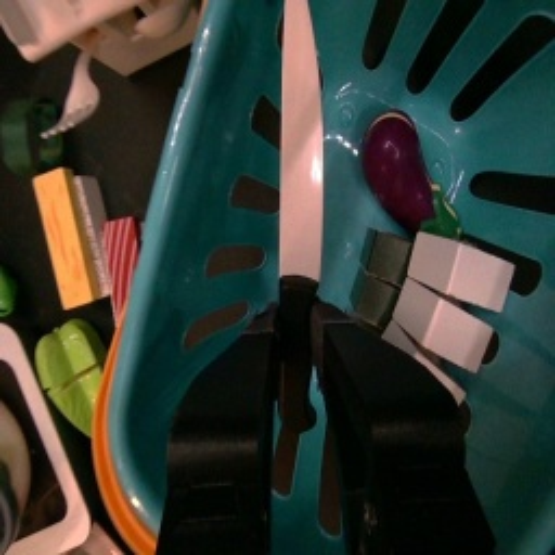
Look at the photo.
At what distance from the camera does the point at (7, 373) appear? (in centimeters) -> 26.0 centimeters
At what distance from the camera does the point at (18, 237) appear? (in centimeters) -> 27.5 centimeters
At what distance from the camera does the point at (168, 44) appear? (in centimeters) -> 22.6 centimeters
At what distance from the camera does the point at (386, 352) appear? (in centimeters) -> 9.5 centimeters
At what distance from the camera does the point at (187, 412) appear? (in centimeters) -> 7.5 centimeters
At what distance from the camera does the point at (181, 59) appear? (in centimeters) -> 24.0 centimeters
